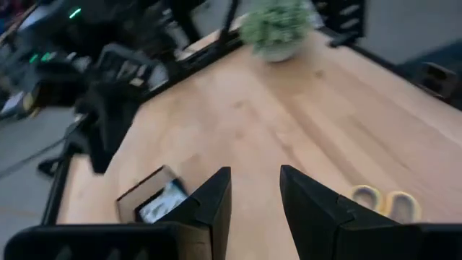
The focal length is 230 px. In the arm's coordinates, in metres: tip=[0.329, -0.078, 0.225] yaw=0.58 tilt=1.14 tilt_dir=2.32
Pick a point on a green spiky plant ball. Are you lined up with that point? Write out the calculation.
Green spiky plant ball: pixel (276, 24)
Going straight down, the gripper lands: below the image
Error right in the image ≈ 0.038 m
Error up in the image ≈ 0.399 m
Image right, in the arm's axes = (cos(yaw), sin(yaw)) = (cos(0.58), sin(0.58)) = (0.836, 0.548)
Image up, in the arm's axes = (-sin(yaw), cos(yaw)) = (-0.548, 0.836)
Move = error right * image right + error up * image up = 0.038 * (0.836, 0.548) + 0.399 * (-0.548, 0.836) = (-0.187, 0.354) m
Goal = tip + move = (0.329, -0.078) + (-0.187, 0.354) = (0.142, 0.276) m
Distance to move = sqrt((-0.187)^2 + 0.354^2) = 0.400 m
Lined up (within 0.02 m)? 0.400 >= 0.02, so no
